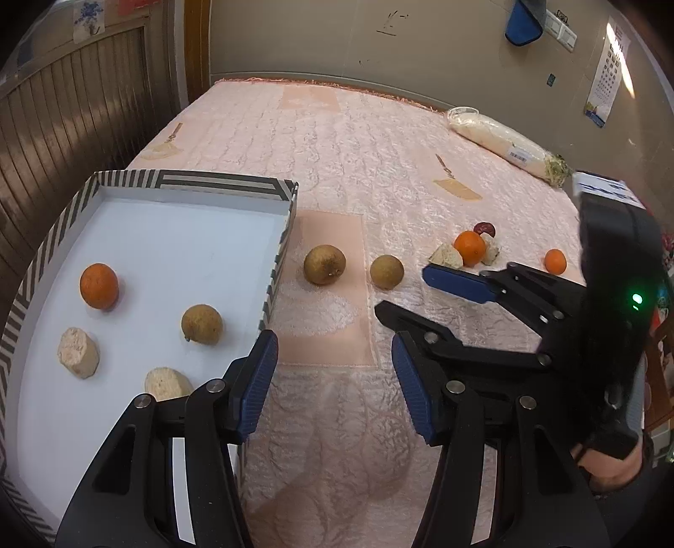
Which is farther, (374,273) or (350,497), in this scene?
(374,273)

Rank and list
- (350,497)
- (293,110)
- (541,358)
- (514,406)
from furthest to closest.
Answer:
(293,110) → (350,497) → (541,358) → (514,406)

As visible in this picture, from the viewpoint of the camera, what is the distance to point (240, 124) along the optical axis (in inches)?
11.96

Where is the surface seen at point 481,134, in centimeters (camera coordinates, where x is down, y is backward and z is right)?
(-27.1, -38.5, 28.5)

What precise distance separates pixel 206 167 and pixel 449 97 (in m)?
0.72

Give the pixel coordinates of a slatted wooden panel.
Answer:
(63,127)

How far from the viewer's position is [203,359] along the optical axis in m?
0.14

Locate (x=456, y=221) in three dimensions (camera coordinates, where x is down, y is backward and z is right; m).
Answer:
(-0.060, -0.258, 0.135)

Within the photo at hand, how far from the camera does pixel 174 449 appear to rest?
0.346 feet

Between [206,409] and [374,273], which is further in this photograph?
[374,273]

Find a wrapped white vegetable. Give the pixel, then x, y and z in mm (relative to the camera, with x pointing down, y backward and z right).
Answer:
(506, 148), at (-252, -383, 341)

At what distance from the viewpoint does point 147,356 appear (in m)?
0.13

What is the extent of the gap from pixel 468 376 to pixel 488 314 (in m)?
0.12

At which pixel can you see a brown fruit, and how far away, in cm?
(201, 325), 13.1 cm

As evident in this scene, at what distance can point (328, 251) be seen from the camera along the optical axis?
174mm

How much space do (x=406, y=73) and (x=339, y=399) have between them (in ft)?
2.52

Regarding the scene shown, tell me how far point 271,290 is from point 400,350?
0.246 feet

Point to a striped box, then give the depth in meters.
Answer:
(190, 181), 0.186 meters

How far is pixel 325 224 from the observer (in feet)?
0.71

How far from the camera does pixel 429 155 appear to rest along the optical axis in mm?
336

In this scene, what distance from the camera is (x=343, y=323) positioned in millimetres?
172
